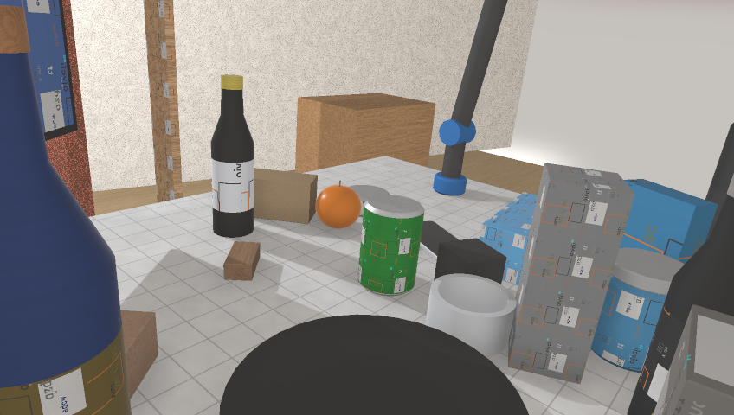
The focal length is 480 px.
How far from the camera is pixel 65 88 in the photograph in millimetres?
690

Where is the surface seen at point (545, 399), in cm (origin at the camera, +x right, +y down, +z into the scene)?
(16.5, 17.7, 44.5)

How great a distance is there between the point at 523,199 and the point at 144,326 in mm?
582

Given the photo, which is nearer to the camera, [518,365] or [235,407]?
[235,407]

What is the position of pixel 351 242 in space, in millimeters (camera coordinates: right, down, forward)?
(-23, 54, 738)

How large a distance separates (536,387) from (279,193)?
481 mm

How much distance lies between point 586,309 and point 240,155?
18.82 inches

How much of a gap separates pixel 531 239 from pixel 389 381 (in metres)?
0.195

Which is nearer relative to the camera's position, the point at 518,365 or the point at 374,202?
the point at 518,365

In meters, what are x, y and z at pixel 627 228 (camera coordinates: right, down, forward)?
(0.317, 0.026, 0.589)

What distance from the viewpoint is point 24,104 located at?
19.6 centimetres

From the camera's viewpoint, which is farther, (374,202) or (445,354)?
(374,202)

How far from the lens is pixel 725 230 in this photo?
35.2cm

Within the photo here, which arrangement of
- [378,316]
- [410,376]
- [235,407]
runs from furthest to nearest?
[378,316], [410,376], [235,407]

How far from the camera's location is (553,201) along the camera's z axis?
0.422m

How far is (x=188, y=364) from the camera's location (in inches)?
17.67

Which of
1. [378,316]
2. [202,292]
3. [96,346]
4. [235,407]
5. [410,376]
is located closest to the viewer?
[96,346]

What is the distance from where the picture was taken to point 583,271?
433mm

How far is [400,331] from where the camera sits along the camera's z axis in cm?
49.7

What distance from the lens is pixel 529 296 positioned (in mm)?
455

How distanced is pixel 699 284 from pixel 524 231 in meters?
0.288

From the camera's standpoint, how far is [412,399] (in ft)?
1.394

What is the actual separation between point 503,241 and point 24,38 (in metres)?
0.567
